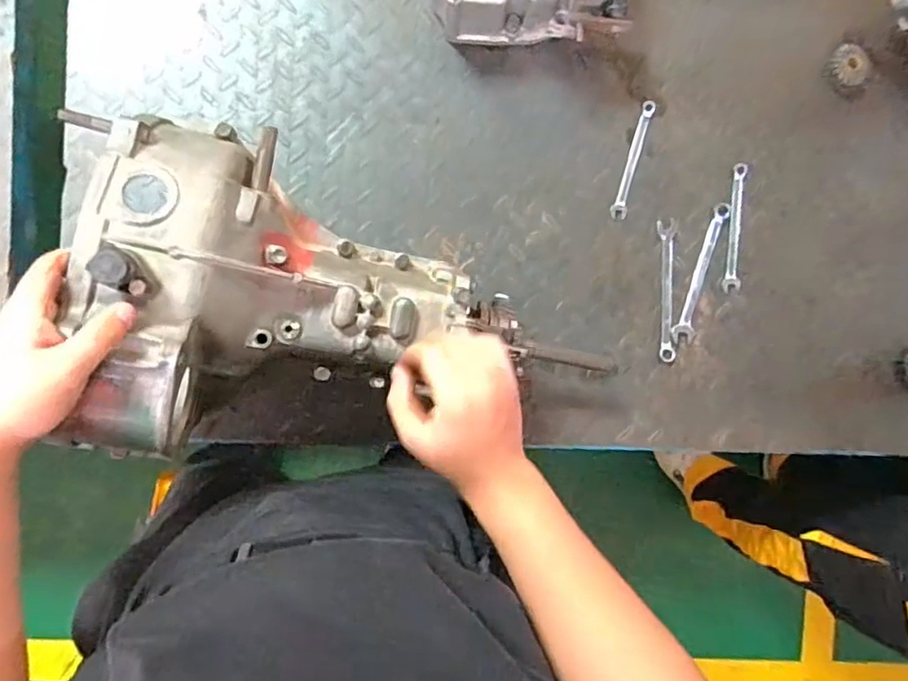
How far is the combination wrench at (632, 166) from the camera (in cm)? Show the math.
Edges: (650, 99), (615, 220)
Actual size across the line of sight ≈ 15.2 cm
Apparent size = √((650 - 615)² + (220 - 99)²) = 126 px
Focal length ≈ 620 px
Distance from the camera = focal length · actual size / apparent size = 620 · 15.2 / 126 = 74.8 cm
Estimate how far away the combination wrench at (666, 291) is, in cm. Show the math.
Edges: (666, 222), (668, 364)
Actual size across the line of sight ≈ 17.4 cm
Apparent size = √((668 - 666)² + (364 - 222)²) = 142 px
Distance from the camera = focal length · actual size / apparent size = 620 · 17.4 / 142 = 76.0 cm
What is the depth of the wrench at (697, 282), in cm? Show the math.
Edges: (727, 204), (677, 345)
Actual size across the line of sight ≈ 18.4 cm
Apparent size = √((727 - 677)² + (345 - 204)²) = 150 px
Distance from the camera = focal length · actual size / apparent size = 620 · 18.4 / 150 = 76.1 cm
